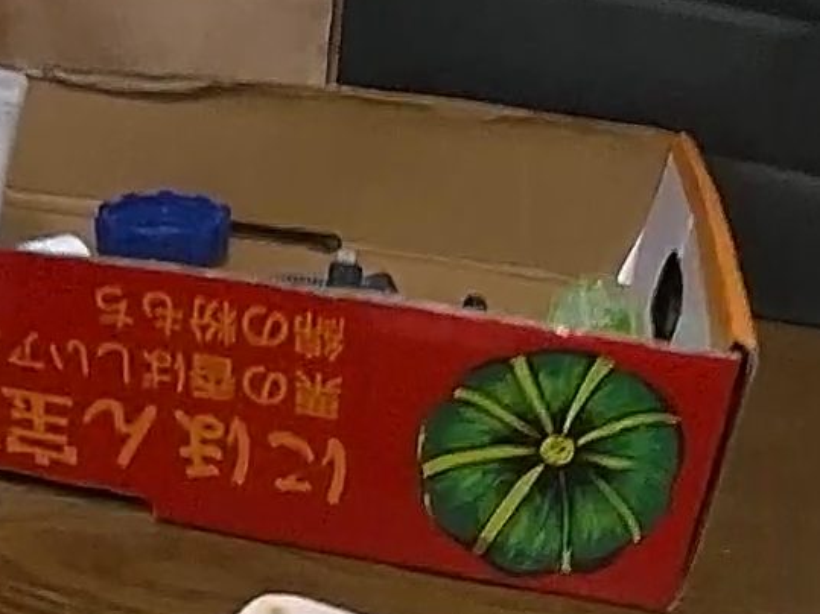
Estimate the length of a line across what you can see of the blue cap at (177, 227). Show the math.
Actual size ≈ 5.4 cm
Edge pixels: (94, 219), (229, 233)
Size in the image = √((229 - 94)² + (233 - 219)²) = 136 px
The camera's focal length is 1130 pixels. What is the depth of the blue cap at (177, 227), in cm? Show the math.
Distance from the camera = focal length · actual size / size in the image = 1130 · 5.4 / 136 = 44.9 cm
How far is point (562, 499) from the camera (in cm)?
25.7
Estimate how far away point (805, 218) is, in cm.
43.7
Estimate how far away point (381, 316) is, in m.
0.24
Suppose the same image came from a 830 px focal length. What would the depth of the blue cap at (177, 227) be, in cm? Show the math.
Distance from the camera = focal length · actual size / size in the image = 830 · 5.4 / 136 = 33.0 cm
